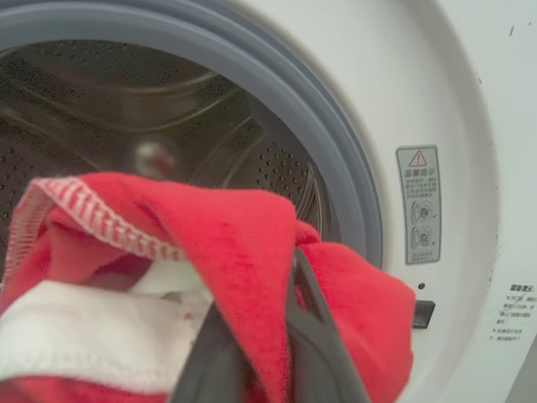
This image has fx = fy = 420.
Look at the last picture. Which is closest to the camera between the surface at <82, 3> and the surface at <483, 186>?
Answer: surface at <82, 3>
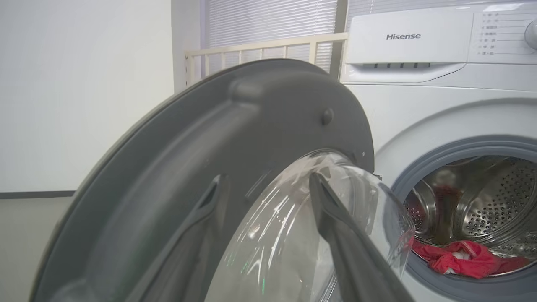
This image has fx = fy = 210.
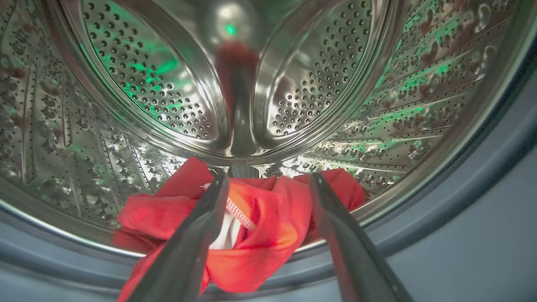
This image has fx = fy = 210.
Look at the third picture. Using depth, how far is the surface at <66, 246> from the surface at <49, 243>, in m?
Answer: 0.013
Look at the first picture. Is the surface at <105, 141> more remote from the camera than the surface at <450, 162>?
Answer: yep
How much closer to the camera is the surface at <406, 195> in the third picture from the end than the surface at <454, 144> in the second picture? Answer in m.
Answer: 0.087
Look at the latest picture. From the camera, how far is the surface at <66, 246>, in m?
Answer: 0.148
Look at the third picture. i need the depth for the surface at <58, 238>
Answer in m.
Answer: 0.147
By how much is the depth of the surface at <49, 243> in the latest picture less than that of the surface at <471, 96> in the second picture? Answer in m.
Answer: 0.164
